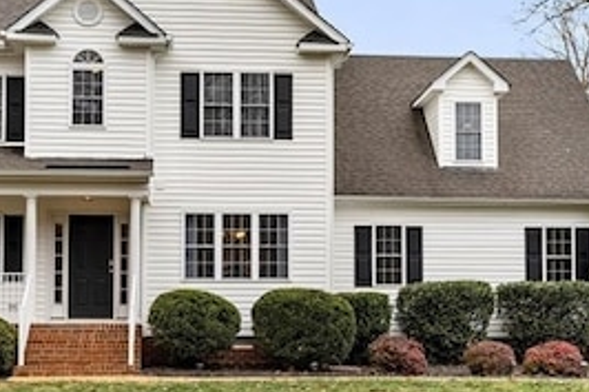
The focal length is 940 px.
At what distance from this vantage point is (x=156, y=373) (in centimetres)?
1611

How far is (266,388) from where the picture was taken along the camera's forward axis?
13727mm

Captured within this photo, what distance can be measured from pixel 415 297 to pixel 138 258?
551cm

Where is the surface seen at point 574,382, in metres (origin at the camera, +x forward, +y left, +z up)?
(15.06, -4.49, -2.99)

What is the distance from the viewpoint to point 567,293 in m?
19.0

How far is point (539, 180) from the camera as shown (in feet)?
67.7

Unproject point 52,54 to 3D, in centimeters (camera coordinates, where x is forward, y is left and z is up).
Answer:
(1831, 472, 275)

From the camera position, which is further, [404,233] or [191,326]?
[404,233]

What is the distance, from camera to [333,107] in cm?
1989

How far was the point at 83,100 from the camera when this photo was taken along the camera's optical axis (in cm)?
1840

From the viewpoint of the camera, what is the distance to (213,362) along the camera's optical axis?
1727 cm

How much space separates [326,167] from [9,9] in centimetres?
777

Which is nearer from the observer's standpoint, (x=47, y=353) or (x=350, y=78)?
(x=47, y=353)

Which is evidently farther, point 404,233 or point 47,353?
point 404,233

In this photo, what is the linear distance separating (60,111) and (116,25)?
1992 mm

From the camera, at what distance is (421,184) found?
20106mm

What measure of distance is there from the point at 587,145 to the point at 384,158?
490 cm

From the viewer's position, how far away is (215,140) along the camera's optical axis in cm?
1880

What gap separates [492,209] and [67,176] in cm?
901

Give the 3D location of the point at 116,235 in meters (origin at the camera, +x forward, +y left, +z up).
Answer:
(19.00, 3.64, -0.82)

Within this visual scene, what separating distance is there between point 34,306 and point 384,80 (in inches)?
392
